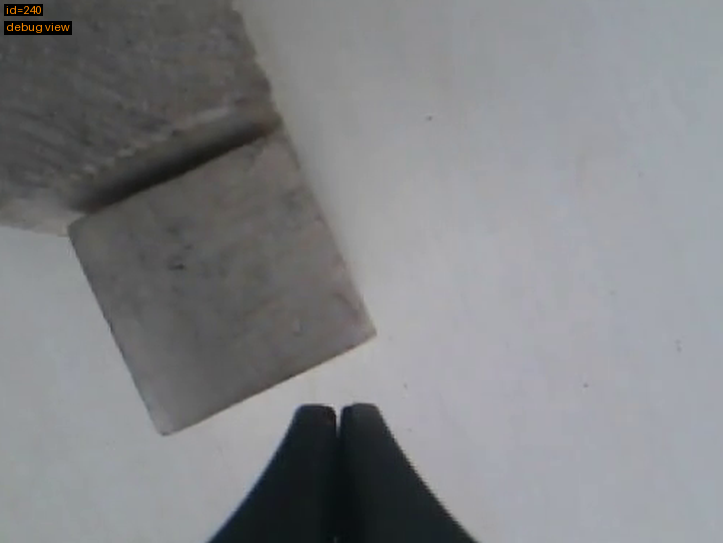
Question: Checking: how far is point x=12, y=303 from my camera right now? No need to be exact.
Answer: 153 mm

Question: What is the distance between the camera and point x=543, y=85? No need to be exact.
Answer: 153 mm

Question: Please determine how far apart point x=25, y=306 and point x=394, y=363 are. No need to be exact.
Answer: 80 mm

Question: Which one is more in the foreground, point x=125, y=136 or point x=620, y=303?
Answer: point x=125, y=136

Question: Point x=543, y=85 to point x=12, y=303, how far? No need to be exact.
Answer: 122 mm

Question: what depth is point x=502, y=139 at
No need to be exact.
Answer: 153 mm

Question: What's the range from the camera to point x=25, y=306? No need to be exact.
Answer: 153 mm

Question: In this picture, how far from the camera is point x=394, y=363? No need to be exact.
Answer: 153 mm

